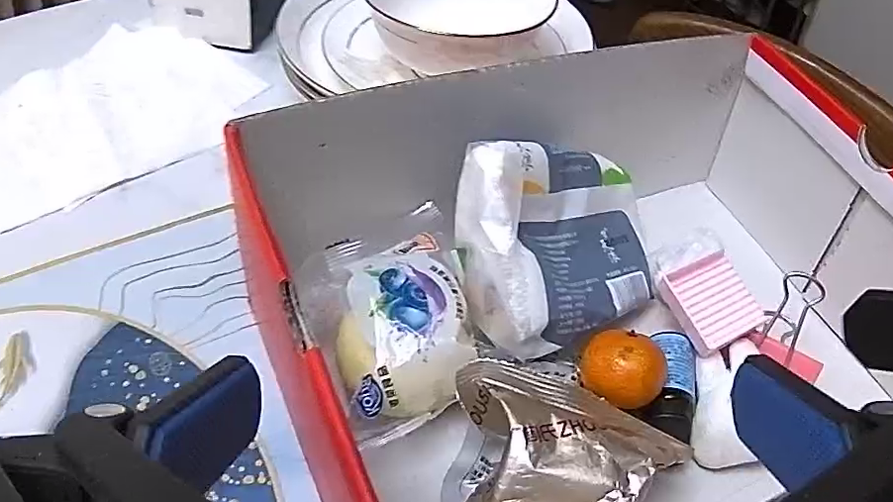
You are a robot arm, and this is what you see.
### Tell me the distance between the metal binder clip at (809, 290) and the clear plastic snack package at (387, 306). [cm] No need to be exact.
23 centimeters

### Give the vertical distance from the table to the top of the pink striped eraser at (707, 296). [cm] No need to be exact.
4 centimeters

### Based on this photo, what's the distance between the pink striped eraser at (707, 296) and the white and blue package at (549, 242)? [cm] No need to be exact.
8 centimeters

